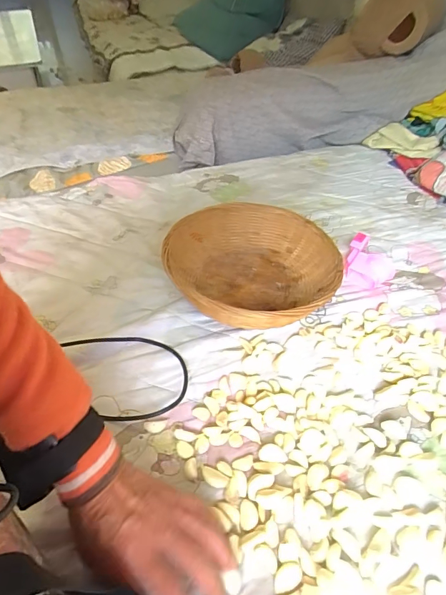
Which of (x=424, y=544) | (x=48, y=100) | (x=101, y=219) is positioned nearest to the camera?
(x=424, y=544)

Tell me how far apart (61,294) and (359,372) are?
43.3 centimetres

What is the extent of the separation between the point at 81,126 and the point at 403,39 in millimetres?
921

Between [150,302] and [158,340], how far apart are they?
7.0cm

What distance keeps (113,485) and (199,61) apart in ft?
6.114

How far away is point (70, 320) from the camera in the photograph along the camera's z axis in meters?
0.555

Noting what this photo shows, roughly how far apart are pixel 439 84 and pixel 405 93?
9.1cm

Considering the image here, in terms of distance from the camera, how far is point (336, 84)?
3.188 ft

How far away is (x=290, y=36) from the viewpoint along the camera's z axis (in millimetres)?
1584

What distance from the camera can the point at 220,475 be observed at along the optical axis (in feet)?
1.336

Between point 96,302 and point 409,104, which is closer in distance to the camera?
point 96,302

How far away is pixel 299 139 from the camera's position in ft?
3.288

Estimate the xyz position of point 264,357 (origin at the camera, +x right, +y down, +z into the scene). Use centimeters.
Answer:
(5.3, 7.7, 52.2)

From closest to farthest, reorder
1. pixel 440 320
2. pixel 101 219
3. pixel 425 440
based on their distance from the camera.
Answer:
1. pixel 425 440
2. pixel 440 320
3. pixel 101 219

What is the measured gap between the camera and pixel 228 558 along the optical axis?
1.124ft

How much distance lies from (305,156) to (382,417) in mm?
668

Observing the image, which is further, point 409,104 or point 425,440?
point 409,104

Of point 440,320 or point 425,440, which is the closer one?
point 425,440

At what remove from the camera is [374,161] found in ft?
3.092

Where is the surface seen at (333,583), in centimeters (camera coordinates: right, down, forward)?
(9.3, 24.1, 34.2)

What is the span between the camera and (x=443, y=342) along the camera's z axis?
0.540 metres

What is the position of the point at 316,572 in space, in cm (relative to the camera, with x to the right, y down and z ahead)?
(8.0, 23.7, 34.8)

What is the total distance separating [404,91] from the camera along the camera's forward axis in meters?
1.042
